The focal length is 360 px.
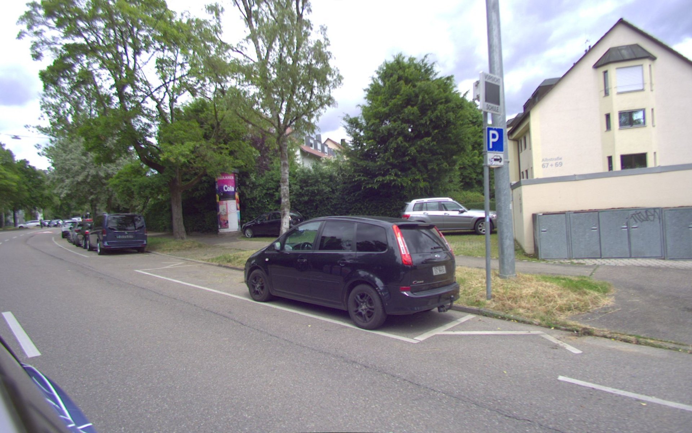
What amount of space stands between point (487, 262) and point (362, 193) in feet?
60.0

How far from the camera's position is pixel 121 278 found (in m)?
10.3

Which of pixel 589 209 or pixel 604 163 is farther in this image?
pixel 604 163

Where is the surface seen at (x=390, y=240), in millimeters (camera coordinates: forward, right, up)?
(4893, 677, -338)

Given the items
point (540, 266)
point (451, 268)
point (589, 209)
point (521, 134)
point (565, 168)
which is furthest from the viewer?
point (521, 134)

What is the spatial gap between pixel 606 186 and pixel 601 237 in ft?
5.18

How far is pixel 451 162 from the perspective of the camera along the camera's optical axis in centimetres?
2294

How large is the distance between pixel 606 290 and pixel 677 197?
555 cm

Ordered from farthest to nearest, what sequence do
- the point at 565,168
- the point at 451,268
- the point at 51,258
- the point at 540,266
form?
the point at 565,168 → the point at 51,258 → the point at 540,266 → the point at 451,268

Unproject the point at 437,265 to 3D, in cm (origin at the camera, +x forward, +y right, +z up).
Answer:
(509, 137, -69)

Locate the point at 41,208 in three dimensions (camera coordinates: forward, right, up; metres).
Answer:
(79.92, -66.52, 1.45)

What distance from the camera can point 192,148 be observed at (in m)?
14.0

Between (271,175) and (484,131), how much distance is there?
2058 cm

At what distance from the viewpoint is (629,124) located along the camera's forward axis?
75.1 ft

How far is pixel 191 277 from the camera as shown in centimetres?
1040

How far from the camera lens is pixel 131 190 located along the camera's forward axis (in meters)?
24.3

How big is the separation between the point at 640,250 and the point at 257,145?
924 inches

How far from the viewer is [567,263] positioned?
30.1 ft

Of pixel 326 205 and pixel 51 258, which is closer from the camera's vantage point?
pixel 51 258

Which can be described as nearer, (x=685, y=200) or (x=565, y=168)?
(x=685, y=200)

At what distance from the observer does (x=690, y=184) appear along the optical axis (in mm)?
9294

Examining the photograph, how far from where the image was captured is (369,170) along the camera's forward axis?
22.7 m

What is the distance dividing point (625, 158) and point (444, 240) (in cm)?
2700
